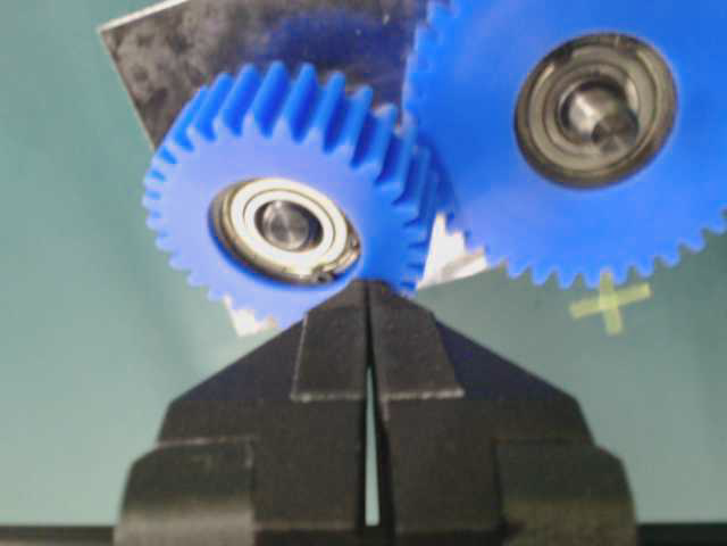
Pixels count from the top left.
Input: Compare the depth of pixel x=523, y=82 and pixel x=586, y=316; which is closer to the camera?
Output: pixel x=523, y=82
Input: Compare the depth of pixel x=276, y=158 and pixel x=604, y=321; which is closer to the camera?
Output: pixel x=276, y=158
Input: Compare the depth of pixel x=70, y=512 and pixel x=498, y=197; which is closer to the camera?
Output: pixel x=498, y=197
